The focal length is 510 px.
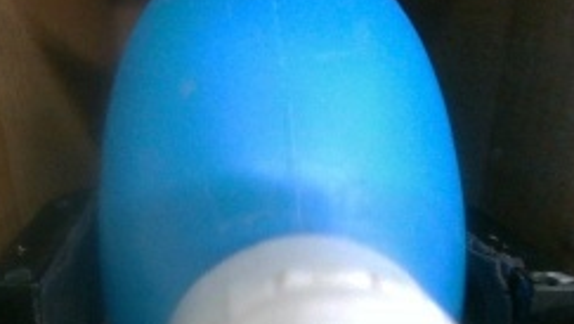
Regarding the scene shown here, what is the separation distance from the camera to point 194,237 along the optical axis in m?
0.07

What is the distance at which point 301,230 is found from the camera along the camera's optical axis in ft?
0.24

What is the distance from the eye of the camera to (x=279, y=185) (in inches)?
2.88

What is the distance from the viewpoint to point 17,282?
0.06 m

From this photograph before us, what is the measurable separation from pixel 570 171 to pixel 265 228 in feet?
0.14

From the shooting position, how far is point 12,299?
0.06 m

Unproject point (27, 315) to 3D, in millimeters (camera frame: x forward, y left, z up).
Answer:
(64, 35, -21)

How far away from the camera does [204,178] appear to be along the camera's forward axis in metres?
0.07

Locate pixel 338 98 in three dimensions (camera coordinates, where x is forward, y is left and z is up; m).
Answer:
(0.079, -0.007, 0.009)

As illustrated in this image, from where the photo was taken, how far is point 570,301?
0.244 feet

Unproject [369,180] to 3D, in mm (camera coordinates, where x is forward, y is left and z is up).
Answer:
(77, -12, -3)

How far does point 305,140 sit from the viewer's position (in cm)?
7.5

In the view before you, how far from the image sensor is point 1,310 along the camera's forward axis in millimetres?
63
